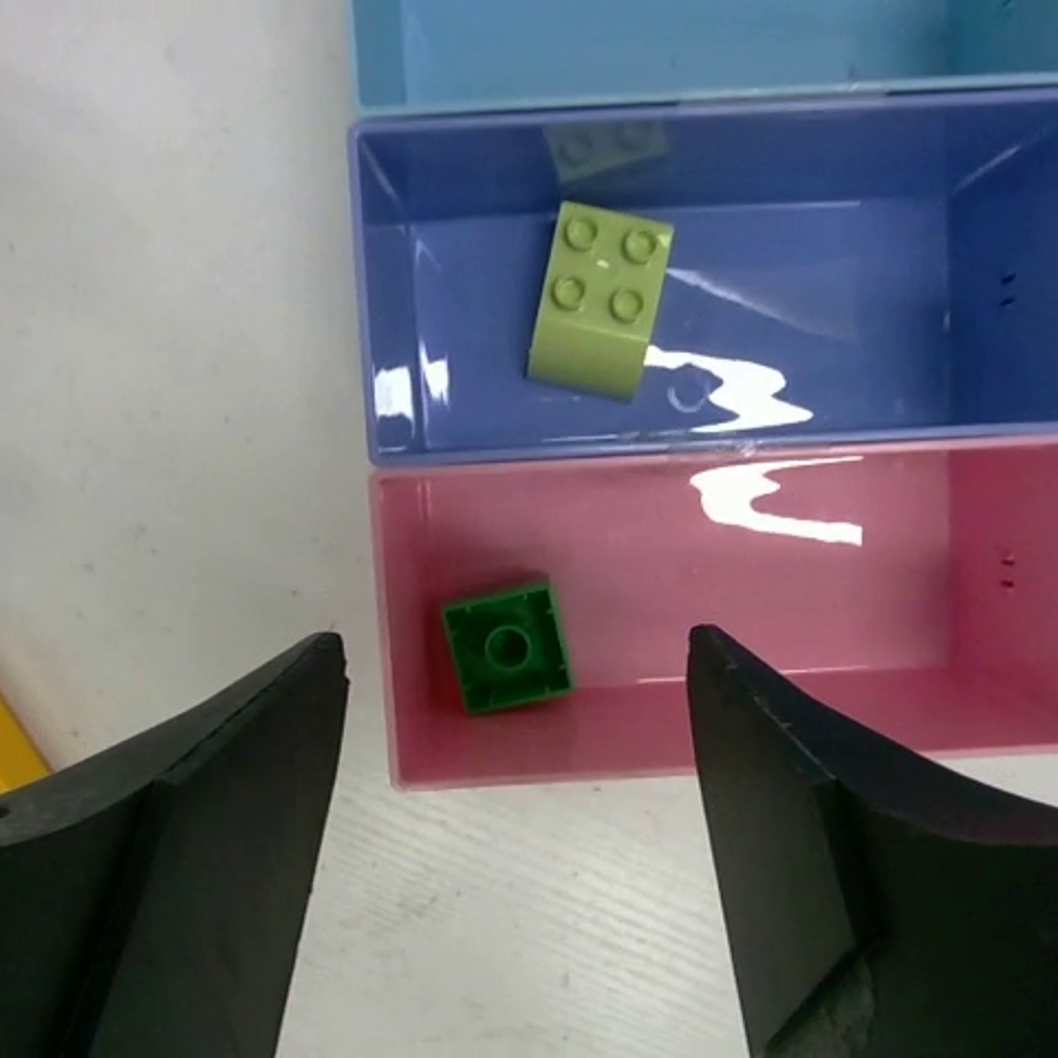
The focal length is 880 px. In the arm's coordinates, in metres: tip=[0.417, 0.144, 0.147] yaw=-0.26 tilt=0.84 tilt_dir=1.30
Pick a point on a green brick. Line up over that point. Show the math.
Green brick: pixel (508, 644)
Spot straight below the gripper: (528, 591)
Gap right in the picture ≈ -0.006 m
Gap up in the picture ≈ -0.015 m
Picture right, in the arm's axes = (cos(yaw), sin(yaw)) = (cos(-0.26), sin(-0.26)) = (0.966, -0.257)
Picture up, in the arm's axes = (-sin(yaw), cos(yaw)) = (0.257, 0.966)
Move = gap right * picture right + gap up * picture up = -0.006 * (0.966, -0.257) + (-0.015) * (0.257, 0.966) = (-0.010, -0.013) m
Goal = tip + move = (0.417, 0.144) + (-0.010, -0.013) = (0.407, 0.131) m
Length of the move = sqrt((-0.010)^2 + (-0.013)^2) = 0.016 m
Lined up to begin with (within 0.02 m)? 0.016 < 0.02, so yes
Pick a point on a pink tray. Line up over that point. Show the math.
Pink tray: pixel (940, 662)
Spot straight below the gripper: (528, 591)
Gap right in the picture ≈ 0.125 m
Gap up in the picture ≈ -0.027 m
Picture right, in the arm's axes = (cos(yaw), sin(yaw)) = (cos(-0.26), sin(-0.26)) = (0.966, -0.257)
Picture up, in the arm's axes = (-sin(yaw), cos(yaw)) = (0.257, 0.966)
Move = gap right * picture right + gap up * picture up = 0.125 * (0.966, -0.257) + (-0.027) * (0.257, 0.966) = (0.114, -0.058) m
Goal = tip + move = (0.417, 0.144) + (0.114, -0.058) = (0.531, 0.086) m
Length of the move = sqrt(0.114^2 + (-0.058)^2) = 0.128 m
Lined up to begin with (within 0.02 m)? 0.128 >= 0.02, so no
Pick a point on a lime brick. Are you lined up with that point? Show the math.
Lime brick: pixel (600, 298)
Spot straight below the gripper: (528, 591)
Gap right in the picture ≈ 0.021 m
Gap up in the picture ≈ 0.079 m
Picture right, in the arm's axes = (cos(yaw), sin(yaw)) = (cos(-0.26), sin(-0.26)) = (0.966, -0.257)
Picture up, in the arm's axes = (-sin(yaw), cos(yaw)) = (0.257, 0.966)
Move = gap right * picture right + gap up * picture up = 0.021 * (0.966, -0.257) + 0.079 * (0.257, 0.966) = (0.041, 0.071) m
Goal = tip + move = (0.417, 0.144) + (0.041, 0.071) = (0.458, 0.215) m
Length of the move = sqrt(0.041^2 + 0.071^2) = 0.082 m
Lined up (within 0.02 m)? 0.082 >= 0.02, so no
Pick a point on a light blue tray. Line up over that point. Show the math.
Light blue tray: pixel (765, 42)
Spot straight below the gripper: (528, 591)
Gap right in the picture ≈ 0.071 m
Gap up in the picture ≈ 0.157 m
Picture right, in the arm's axes = (cos(yaw), sin(yaw)) = (cos(-0.26), sin(-0.26)) = (0.966, -0.257)
Picture up, in the arm's axes = (-sin(yaw), cos(yaw)) = (0.257, 0.966)
Move = gap right * picture right + gap up * picture up = 0.071 * (0.966, -0.257) + 0.157 * (0.257, 0.966) = (0.109, 0.133) m
Goal = tip + move = (0.417, 0.144) + (0.109, 0.133) = (0.526, 0.277) m
Length of the move = sqrt(0.109^2 + 0.133^2) = 0.172 m
Lined up to begin with (within 0.02 m)? 0.172 >= 0.02, so no
